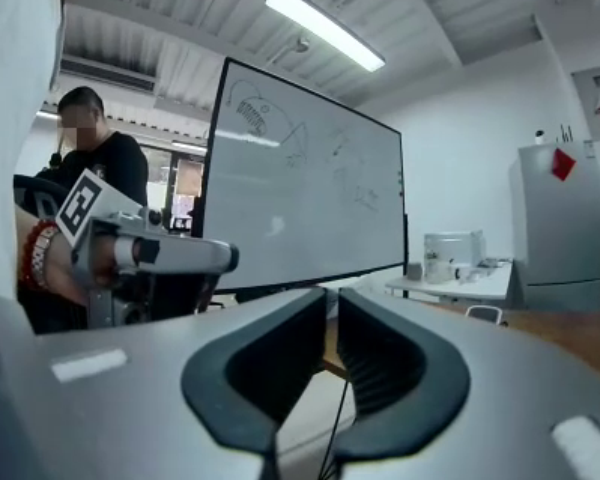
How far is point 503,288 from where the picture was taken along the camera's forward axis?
2.727ft

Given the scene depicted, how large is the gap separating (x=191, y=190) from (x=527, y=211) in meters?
4.714

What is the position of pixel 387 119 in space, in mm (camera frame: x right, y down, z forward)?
(1074, -1453, 2370)

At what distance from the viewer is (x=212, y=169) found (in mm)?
757

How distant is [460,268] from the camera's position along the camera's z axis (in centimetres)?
102.0

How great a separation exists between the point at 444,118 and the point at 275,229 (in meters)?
2.153

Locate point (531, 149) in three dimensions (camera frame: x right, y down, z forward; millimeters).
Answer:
(1408, -455, 882)

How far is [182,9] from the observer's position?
1343 millimetres

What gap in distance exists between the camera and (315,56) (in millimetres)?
2018

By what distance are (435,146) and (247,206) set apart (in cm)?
207.1

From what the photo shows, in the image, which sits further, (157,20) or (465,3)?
(157,20)

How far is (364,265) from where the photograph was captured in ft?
3.934

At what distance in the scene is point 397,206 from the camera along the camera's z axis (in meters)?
1.342

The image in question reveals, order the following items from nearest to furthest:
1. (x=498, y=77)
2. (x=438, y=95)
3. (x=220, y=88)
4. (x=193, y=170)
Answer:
1. (x=220, y=88)
2. (x=498, y=77)
3. (x=438, y=95)
4. (x=193, y=170)

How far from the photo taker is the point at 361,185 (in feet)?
3.796

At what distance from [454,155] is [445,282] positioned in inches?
55.80

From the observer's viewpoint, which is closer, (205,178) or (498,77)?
(205,178)

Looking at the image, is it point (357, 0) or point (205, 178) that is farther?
point (357, 0)

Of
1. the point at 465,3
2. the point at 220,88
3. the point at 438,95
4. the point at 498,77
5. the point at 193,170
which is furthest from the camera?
the point at 193,170

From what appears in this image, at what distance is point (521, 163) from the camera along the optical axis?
0.943 metres

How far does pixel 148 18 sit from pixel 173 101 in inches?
76.29

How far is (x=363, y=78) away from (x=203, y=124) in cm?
286.7

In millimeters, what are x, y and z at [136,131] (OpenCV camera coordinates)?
(-3368, -1933, 3728)
